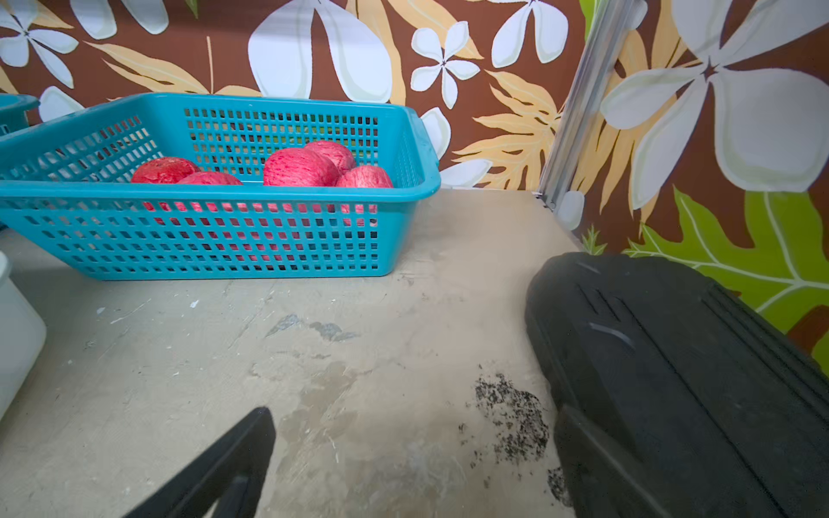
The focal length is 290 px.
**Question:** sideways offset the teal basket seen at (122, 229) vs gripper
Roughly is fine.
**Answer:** left: 0.22 m

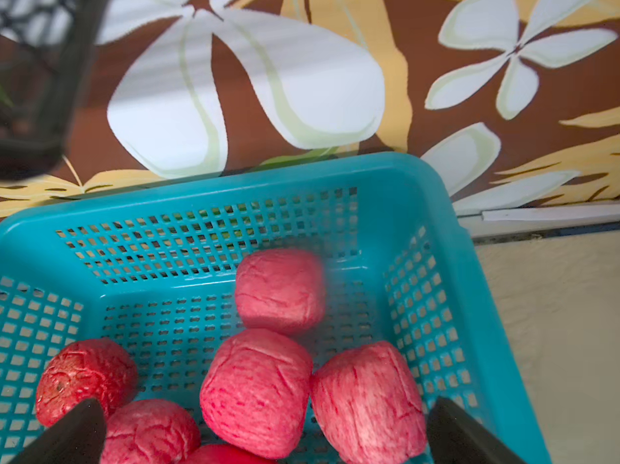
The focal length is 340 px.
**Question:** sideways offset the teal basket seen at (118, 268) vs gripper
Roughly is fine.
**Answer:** left: 0.14 m

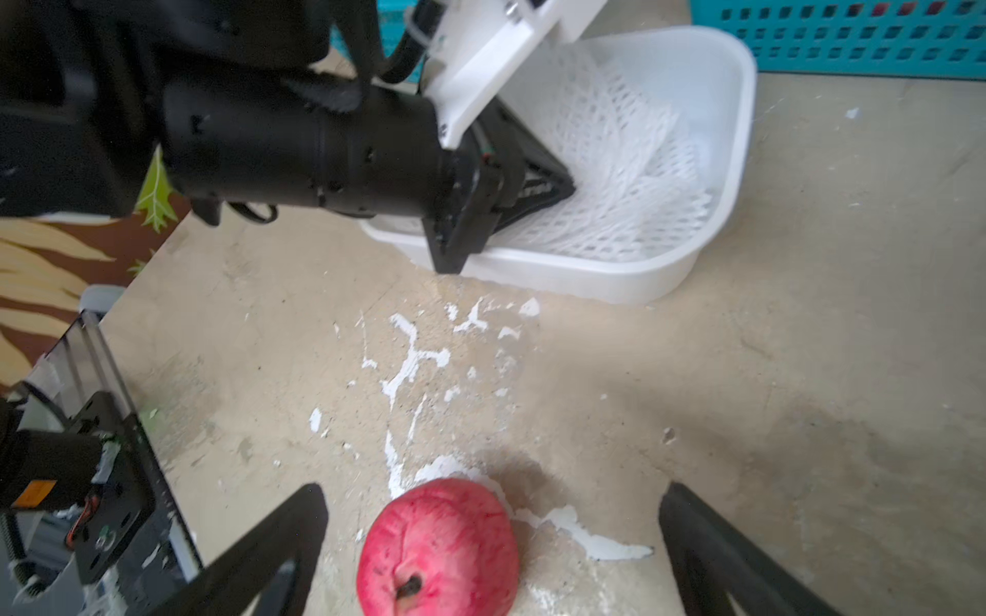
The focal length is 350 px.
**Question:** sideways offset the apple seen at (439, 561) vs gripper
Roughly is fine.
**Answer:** left: 0.02 m

